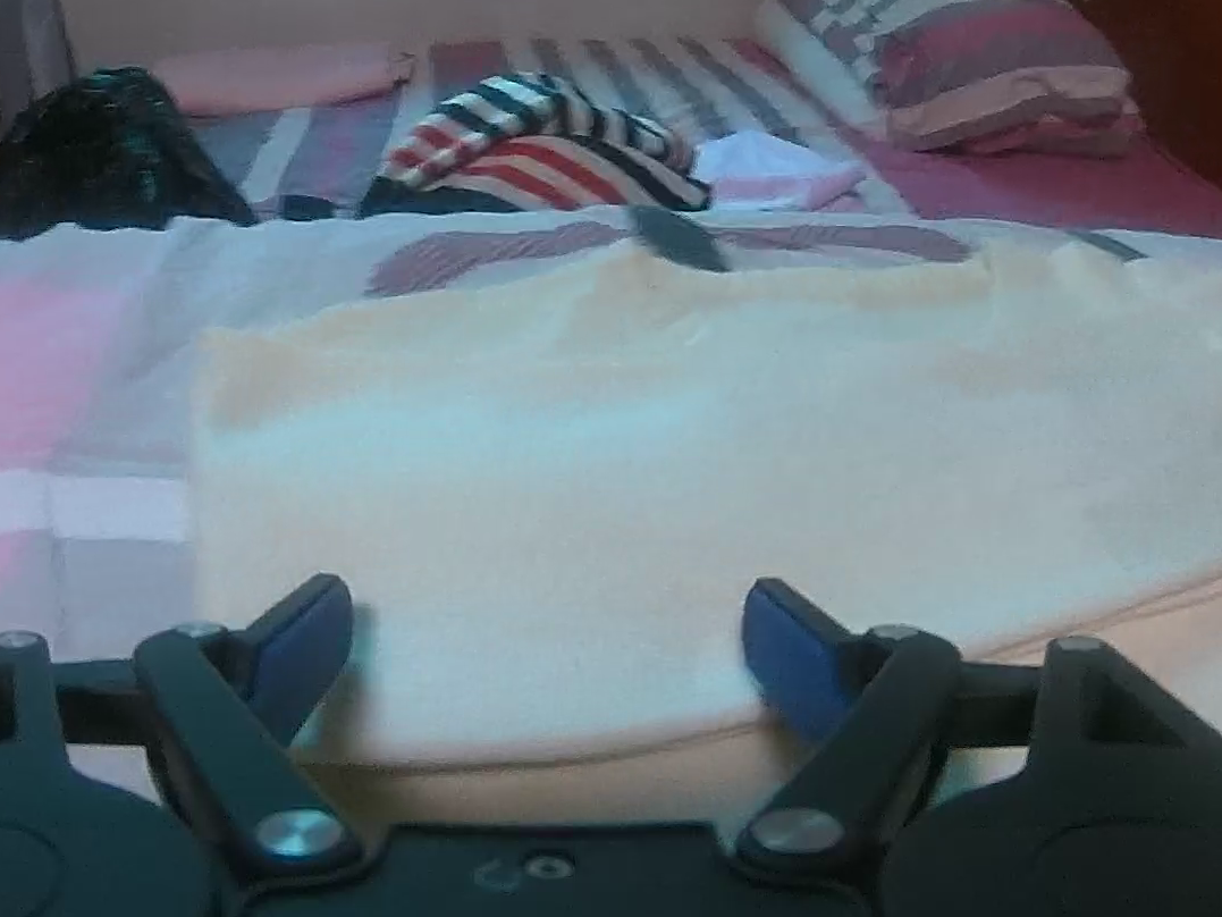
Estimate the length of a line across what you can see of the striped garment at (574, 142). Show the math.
Actual size ≈ 29.5 cm
Opposite edges: (399, 144), (687, 141)
Apparent size = √((687 - 399)² + (144 - 141)²) = 288 px
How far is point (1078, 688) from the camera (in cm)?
7.7
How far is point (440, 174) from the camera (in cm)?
77.0
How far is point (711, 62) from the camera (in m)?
1.534
